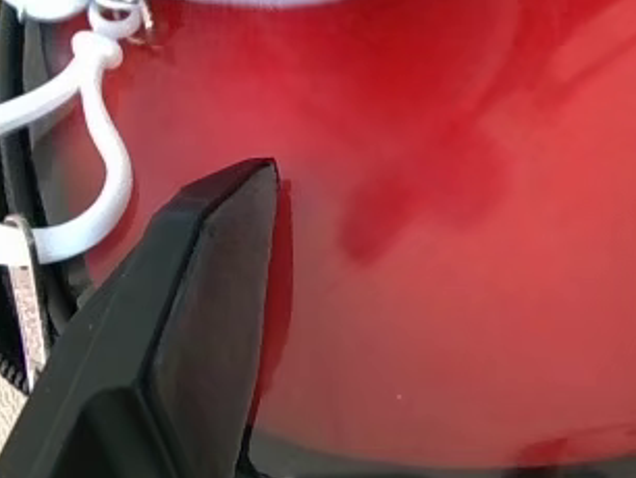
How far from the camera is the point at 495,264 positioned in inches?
5.07

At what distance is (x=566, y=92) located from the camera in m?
0.134

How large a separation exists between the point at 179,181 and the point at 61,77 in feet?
0.096

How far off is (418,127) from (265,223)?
35 millimetres

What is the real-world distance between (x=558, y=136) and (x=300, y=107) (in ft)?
0.148

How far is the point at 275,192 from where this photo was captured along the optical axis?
127 millimetres

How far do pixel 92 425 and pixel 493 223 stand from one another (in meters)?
0.072

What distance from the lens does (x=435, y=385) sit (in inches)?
4.95

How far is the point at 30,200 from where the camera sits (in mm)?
147

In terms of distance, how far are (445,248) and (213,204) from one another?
4.3 cm

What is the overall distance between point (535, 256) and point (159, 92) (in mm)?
73

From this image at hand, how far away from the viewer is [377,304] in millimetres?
131

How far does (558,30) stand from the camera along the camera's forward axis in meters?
0.138

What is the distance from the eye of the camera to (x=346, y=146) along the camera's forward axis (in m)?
0.141

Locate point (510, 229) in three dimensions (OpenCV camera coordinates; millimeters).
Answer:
(31, -1, 130)

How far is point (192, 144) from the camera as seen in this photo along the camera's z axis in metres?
0.147

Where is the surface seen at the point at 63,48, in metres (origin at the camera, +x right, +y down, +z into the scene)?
(-0.046, -0.036, 0.157)

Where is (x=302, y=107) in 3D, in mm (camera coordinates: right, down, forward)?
(-3, -23, 145)
